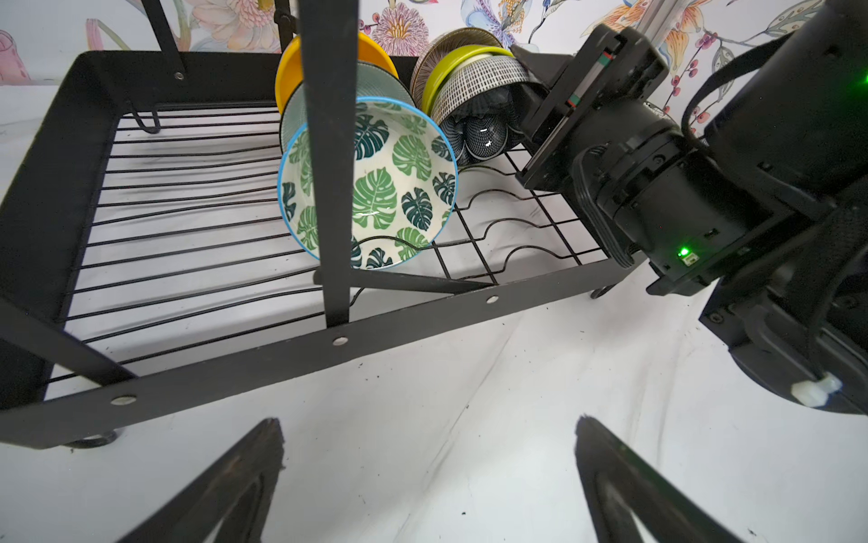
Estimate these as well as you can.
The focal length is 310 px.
the pale aqua bowl at (292, 110) from gripper fingertips: 8.5 inches
the yellow bowl at (286, 70) along-axis offset from fingertips: 8.9 inches
left-right and up-down from the gripper axis to the yellow bowl at (286, 70): left: 4.4 inches / up: 4.3 inches
tool tip to the leaf bowl at (375, 188) along axis: 7.7 inches
the leaf bowl at (375, 188) horizontal side vs hand: left
